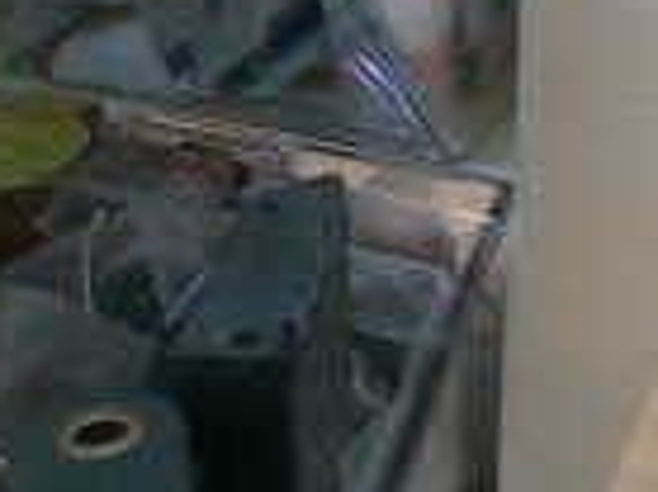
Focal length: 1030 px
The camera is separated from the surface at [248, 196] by 9.5 in.
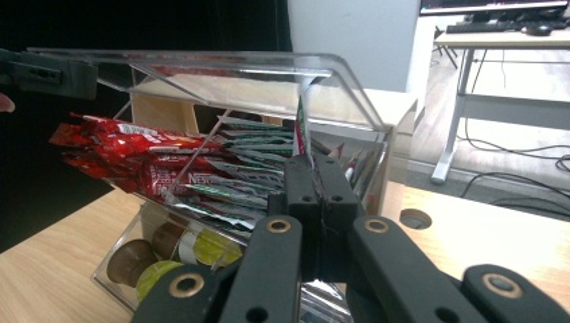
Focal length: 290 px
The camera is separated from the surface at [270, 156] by 8.7 in.
